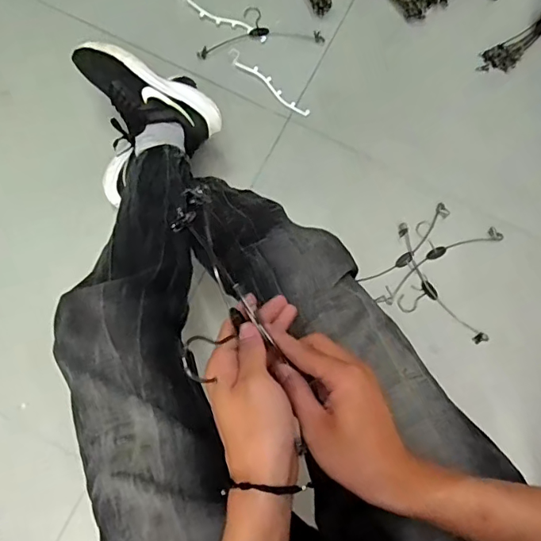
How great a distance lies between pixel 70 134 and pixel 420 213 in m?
0.736

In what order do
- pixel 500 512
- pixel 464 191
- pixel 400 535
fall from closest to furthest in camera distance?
1. pixel 500 512
2. pixel 400 535
3. pixel 464 191

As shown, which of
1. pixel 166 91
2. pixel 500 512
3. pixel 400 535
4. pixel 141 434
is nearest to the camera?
pixel 500 512

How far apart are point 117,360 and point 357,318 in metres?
0.254

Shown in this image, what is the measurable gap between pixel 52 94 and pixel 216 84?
33.7cm

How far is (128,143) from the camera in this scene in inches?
35.50

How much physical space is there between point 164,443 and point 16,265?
641 millimetres

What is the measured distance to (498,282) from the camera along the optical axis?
96.4 centimetres

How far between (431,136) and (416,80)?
0.128 metres

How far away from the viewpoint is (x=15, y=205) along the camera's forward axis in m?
0.969

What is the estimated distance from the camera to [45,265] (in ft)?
3.095

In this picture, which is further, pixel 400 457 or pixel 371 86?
pixel 371 86

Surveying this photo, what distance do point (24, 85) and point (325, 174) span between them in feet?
2.117

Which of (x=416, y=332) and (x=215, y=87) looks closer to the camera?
(x=416, y=332)

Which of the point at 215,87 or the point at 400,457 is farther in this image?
the point at 215,87

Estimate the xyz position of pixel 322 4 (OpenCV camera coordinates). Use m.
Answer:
(0.111, -0.571, 1.055)

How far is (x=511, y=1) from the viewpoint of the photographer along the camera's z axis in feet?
3.573

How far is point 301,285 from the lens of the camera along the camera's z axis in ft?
1.752

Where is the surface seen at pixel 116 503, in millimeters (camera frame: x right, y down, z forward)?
(-144, 218, 460)

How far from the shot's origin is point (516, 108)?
3.391ft

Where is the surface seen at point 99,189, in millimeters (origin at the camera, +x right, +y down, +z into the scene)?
(-339, -160, 976)

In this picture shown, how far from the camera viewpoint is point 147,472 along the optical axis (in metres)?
0.463

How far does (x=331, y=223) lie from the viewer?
94.3 cm
